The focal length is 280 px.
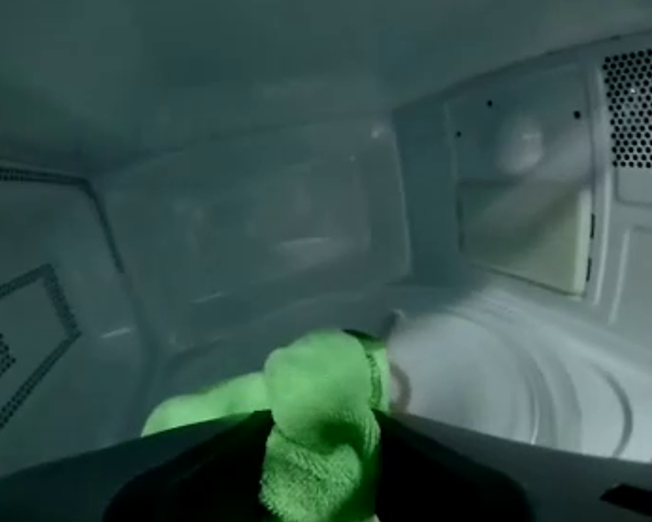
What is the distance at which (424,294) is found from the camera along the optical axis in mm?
249

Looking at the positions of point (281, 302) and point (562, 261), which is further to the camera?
point (281, 302)

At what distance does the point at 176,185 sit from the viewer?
21.3cm

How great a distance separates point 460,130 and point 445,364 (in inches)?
6.69

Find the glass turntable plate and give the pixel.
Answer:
[539, 375]

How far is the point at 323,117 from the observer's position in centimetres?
22.9

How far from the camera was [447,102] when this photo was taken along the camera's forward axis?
20.0 cm

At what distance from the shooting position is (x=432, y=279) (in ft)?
0.897

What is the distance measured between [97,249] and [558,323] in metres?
0.335

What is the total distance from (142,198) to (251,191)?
3.62 inches

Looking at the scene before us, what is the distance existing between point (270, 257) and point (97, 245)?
0.483 feet

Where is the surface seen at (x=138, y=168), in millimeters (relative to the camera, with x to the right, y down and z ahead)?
(-148, -74, 195)

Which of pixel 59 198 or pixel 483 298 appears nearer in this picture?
pixel 59 198

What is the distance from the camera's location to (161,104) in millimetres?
130

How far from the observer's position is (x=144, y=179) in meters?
0.200

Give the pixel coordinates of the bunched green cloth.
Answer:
(323, 387)

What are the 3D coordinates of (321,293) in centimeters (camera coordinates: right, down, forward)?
(-0.5, 3.2, 28.4)

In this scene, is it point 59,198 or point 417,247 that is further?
point 417,247

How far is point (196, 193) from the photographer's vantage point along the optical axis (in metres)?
0.222
